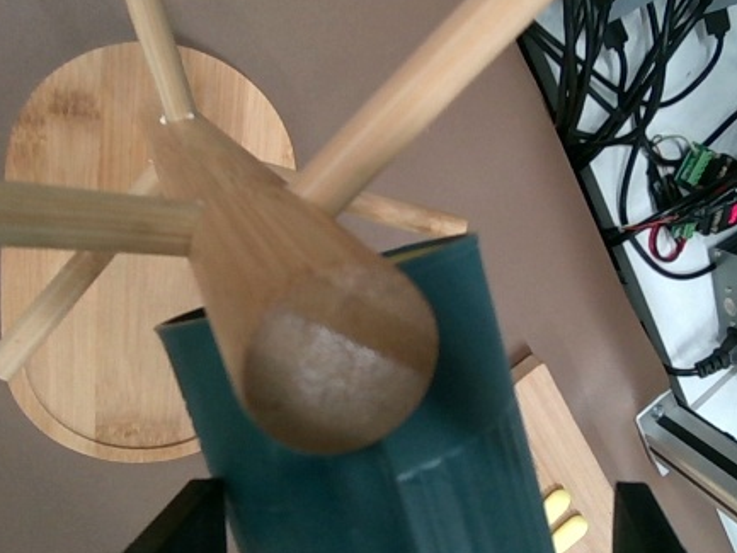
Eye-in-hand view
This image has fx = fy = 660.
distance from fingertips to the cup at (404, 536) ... 0.05 m.
